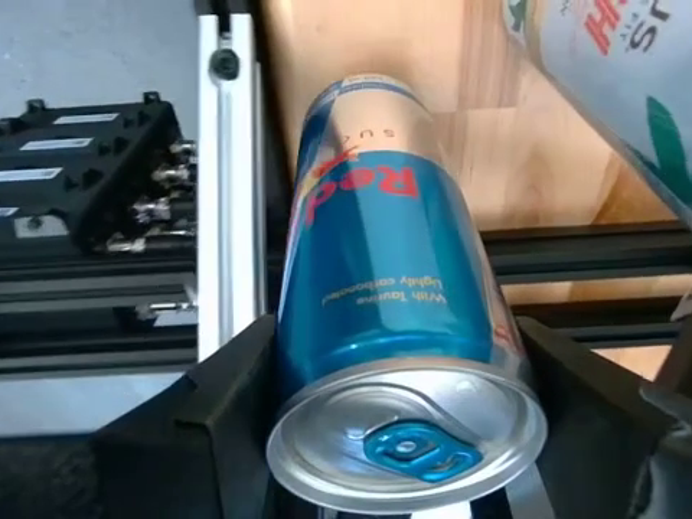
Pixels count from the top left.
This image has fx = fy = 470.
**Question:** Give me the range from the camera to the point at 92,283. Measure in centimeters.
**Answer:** 22.9 centimeters

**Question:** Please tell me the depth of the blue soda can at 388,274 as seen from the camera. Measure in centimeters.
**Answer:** 9.0 centimeters

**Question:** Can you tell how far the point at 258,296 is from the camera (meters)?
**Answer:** 0.160 meters

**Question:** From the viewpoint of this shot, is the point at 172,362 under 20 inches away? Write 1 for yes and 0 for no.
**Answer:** 1

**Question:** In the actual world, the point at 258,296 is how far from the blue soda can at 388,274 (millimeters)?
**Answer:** 80 millimeters

